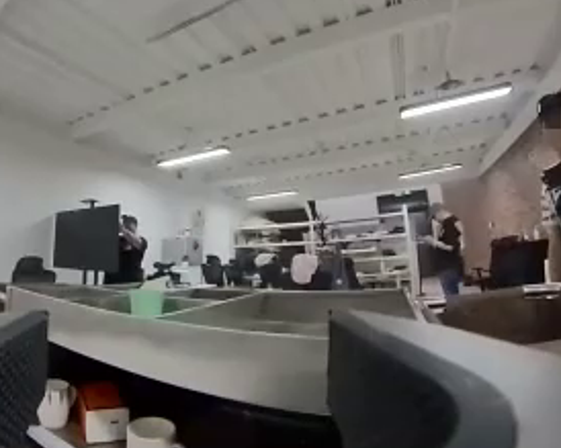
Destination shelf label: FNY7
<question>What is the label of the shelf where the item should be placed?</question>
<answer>The destination shelf label is FNY7.</answer>
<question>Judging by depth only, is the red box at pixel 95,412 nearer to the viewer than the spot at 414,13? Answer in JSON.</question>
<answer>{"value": true}</answer>
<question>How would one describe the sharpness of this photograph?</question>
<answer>The photograph is somewhat blurry and lacks fine detail.</answer>
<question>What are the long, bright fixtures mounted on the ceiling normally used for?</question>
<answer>Illuminating the room</answer>
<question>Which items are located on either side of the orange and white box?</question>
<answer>Two white mugs</answer>
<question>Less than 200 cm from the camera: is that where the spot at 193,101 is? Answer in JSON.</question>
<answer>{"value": false}</answer>
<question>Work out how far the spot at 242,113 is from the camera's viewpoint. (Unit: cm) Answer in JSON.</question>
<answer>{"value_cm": 385}</answer>
